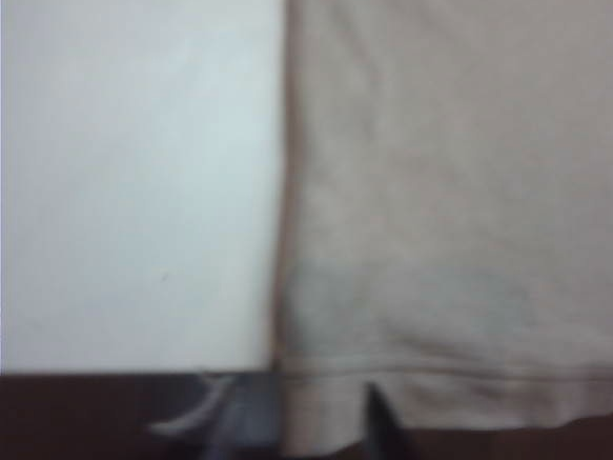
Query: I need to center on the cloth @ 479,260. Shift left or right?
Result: right
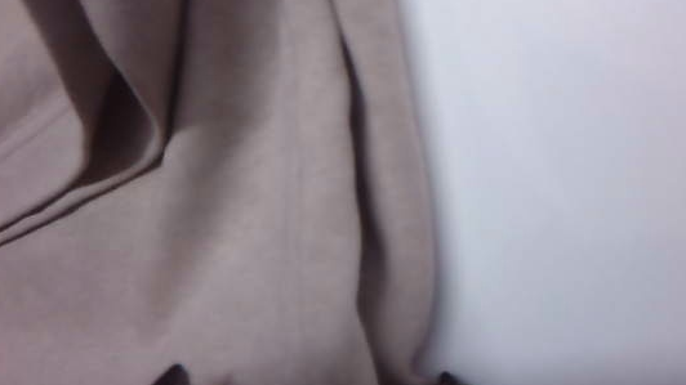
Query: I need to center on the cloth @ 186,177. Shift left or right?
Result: left
